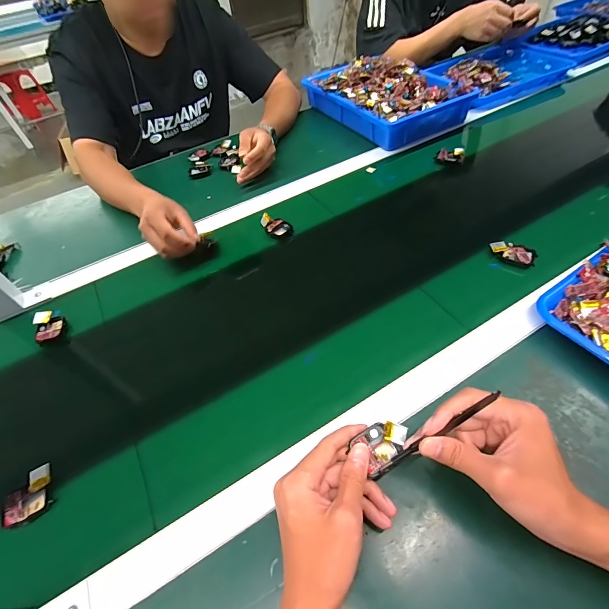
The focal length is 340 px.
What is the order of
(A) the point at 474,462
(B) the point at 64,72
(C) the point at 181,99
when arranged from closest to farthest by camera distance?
(A) the point at 474,462 → (B) the point at 64,72 → (C) the point at 181,99

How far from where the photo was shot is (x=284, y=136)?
0.821 m

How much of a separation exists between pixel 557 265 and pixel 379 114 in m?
0.444

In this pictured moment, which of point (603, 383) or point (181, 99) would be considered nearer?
point (603, 383)

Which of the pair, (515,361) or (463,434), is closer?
(463,434)

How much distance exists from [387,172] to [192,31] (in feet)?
1.828

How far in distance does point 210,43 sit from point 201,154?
26.5cm

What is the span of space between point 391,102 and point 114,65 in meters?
0.599

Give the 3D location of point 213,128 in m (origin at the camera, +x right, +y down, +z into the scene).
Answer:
(-0.246, -0.476, 0.923)

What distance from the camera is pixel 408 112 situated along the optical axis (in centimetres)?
70.3

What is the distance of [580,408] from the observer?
0.360 metres

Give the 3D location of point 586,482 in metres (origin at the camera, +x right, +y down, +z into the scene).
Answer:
(0.265, 0.167, 0.321)

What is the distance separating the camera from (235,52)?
812 millimetres

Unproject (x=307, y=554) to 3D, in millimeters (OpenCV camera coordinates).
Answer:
(2, 182, 248)

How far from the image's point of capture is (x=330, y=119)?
2.791ft

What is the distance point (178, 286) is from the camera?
0.562 m

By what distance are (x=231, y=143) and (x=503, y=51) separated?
812 millimetres

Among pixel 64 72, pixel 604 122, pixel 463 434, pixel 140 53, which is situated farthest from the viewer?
pixel 604 122

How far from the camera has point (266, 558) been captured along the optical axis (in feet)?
0.996

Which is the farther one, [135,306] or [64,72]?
[64,72]

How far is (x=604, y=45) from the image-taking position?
0.939 metres

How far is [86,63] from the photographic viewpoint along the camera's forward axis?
2.270 ft

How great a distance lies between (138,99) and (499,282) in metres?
0.837
